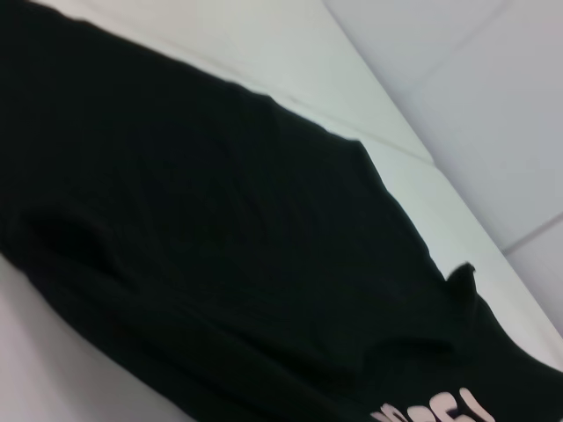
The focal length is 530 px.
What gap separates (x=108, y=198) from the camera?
0.307 meters

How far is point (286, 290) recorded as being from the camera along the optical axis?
14.41 inches

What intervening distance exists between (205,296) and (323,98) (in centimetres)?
50.1

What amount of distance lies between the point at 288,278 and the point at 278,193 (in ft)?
0.306

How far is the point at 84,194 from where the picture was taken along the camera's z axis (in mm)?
294

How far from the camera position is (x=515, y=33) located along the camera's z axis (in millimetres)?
953

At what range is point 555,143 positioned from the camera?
0.905m

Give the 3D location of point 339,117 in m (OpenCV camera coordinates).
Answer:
(0.089, -0.135, 0.751)

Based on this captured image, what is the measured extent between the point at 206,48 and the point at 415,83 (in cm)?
62.4

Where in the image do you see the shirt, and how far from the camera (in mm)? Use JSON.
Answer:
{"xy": [221, 247], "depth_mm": 349}

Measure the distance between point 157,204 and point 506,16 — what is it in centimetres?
86.7

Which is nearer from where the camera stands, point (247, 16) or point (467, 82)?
point (247, 16)

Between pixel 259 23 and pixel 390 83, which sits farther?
pixel 390 83

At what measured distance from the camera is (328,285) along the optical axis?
408mm

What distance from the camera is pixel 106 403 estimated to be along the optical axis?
23.1 cm

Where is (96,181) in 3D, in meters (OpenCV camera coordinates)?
(-0.103, -0.018, 0.308)

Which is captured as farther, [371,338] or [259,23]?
[259,23]

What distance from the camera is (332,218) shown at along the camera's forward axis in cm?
49.0
